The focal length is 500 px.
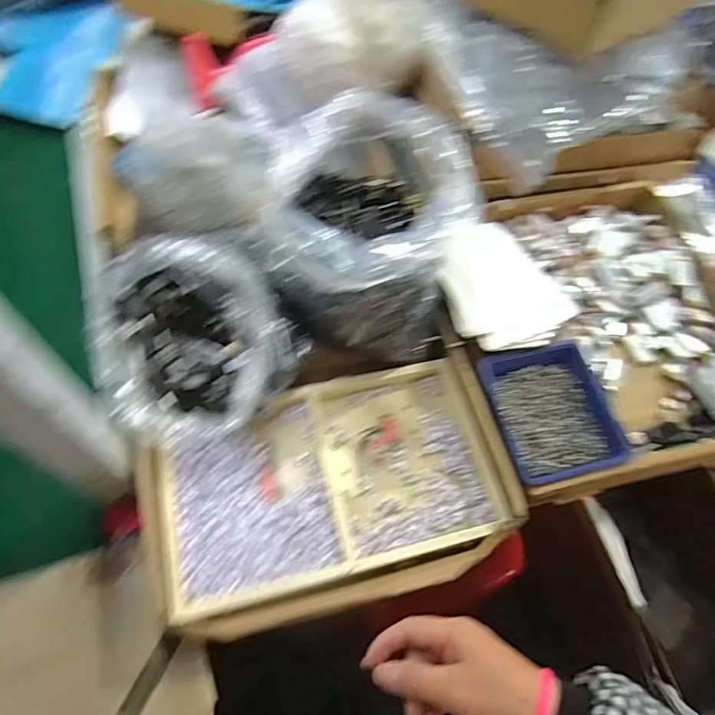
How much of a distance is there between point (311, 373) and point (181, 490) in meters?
0.203

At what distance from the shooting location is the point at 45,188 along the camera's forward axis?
29.59 inches

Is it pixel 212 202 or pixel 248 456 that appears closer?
pixel 248 456

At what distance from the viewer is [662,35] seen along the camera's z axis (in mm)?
606

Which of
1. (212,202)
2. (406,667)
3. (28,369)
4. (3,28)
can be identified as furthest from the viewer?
(3,28)

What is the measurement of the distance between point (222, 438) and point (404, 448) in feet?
0.636

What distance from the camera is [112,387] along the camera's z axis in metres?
0.498

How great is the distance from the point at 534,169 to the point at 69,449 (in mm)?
563

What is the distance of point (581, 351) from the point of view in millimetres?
580

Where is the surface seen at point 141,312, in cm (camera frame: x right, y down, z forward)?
(-22.8, -4.7, 53.2)

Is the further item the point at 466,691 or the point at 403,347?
the point at 403,347

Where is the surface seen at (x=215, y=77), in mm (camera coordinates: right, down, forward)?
(-203, -403, 723)

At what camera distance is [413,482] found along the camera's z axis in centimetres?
52.9

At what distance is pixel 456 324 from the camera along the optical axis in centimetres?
54.7

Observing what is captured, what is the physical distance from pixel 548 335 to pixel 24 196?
0.747 meters

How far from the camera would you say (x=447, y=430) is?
0.557 meters

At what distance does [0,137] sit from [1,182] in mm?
59

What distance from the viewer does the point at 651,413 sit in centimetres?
59.1

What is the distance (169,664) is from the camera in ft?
1.460

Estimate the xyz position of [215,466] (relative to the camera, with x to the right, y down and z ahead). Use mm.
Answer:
(-143, 110, 509)

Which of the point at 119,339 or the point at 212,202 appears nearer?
the point at 119,339

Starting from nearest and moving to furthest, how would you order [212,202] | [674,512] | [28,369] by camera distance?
1. [28,369]
2. [212,202]
3. [674,512]

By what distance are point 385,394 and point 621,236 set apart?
0.379 meters
